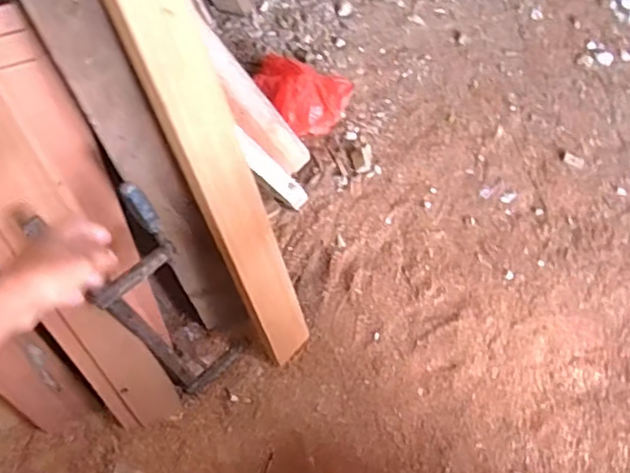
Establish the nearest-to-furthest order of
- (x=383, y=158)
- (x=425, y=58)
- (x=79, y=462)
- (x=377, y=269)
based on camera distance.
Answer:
(x=79, y=462)
(x=377, y=269)
(x=383, y=158)
(x=425, y=58)

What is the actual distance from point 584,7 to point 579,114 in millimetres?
442

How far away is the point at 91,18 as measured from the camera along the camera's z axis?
31.57 inches

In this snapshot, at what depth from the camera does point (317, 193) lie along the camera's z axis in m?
1.582

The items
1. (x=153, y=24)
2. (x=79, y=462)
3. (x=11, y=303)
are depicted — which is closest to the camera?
(x=11, y=303)

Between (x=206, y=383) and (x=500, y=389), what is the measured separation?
68.8cm

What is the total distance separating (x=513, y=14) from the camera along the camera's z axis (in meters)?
1.941

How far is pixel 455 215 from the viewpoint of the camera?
1.587 metres

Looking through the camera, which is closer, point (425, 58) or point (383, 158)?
point (383, 158)

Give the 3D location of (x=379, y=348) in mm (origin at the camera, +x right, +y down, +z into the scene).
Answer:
(155, 268, 1415)

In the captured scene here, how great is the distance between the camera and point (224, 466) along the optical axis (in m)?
1.313

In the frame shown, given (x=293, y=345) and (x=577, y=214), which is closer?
(x=293, y=345)

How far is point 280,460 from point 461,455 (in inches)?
15.91

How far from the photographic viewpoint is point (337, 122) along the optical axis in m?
1.663

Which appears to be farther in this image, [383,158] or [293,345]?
[383,158]

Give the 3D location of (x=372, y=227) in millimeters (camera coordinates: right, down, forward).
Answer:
(151, -25, 1553)

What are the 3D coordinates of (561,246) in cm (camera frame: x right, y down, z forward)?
(65.4, 2.7, 156.3)

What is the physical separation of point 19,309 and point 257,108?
97.0 cm

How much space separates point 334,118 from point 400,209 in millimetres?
322

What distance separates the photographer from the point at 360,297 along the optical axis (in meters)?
1.469

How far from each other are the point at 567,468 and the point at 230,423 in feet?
2.459

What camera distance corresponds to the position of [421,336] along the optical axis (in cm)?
143.2

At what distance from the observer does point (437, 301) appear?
4.830 ft
